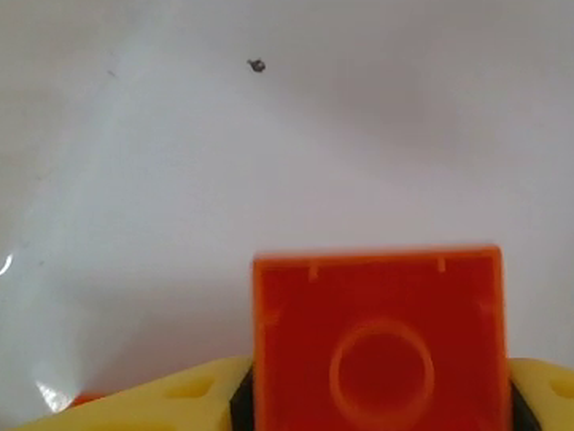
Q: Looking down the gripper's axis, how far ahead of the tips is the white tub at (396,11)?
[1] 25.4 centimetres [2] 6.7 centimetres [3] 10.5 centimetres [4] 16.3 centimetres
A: 2
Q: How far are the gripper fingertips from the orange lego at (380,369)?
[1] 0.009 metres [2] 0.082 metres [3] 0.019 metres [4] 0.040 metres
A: 3
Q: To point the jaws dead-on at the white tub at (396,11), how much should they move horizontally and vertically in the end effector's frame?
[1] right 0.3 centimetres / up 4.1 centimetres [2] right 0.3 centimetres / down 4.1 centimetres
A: 1
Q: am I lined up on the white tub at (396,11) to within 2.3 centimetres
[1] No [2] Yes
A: 1
